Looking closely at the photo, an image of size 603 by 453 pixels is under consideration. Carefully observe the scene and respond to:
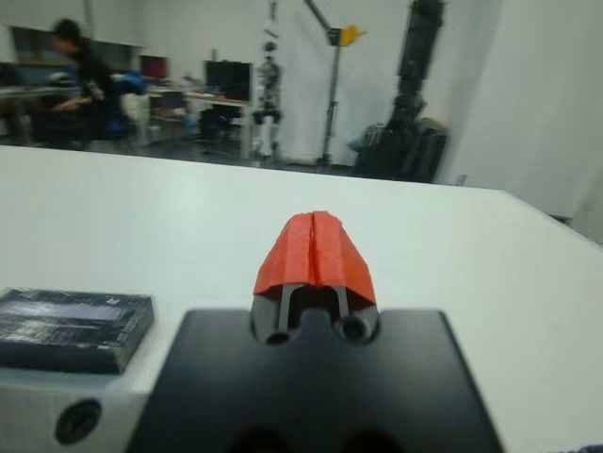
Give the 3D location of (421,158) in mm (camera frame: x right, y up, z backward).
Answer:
(1139, 886, -2889)

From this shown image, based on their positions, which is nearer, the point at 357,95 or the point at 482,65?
the point at 482,65

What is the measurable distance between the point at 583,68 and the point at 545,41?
37.9 centimetres

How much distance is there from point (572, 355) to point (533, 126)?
116.09 inches

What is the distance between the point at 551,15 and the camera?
6.688 feet

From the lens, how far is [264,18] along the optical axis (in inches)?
121.27

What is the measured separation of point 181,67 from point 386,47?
278.5cm

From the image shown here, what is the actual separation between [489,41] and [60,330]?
309.0 centimetres

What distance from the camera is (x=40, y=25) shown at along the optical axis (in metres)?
2.888

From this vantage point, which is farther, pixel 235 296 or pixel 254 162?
pixel 254 162

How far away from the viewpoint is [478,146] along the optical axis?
2.545 metres

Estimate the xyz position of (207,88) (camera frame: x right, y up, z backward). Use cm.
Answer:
(-133.4, 201.9, -363.3)

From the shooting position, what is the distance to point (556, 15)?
2.033m

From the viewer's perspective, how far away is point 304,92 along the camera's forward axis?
11.000 ft

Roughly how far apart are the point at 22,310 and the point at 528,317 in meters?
0.445

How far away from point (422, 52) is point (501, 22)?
1.137 m

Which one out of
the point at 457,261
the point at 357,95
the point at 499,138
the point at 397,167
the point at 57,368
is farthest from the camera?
the point at 357,95

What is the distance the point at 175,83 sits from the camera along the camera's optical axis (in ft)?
12.226

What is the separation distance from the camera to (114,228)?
1.189ft

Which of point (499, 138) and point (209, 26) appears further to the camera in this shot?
point (209, 26)

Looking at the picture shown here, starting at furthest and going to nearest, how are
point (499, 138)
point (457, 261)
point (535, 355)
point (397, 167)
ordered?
point (499, 138) > point (397, 167) > point (457, 261) > point (535, 355)

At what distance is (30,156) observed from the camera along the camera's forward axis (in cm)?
59.5

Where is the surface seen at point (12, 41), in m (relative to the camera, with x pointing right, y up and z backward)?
(-3.100, 2.102, -2.714)
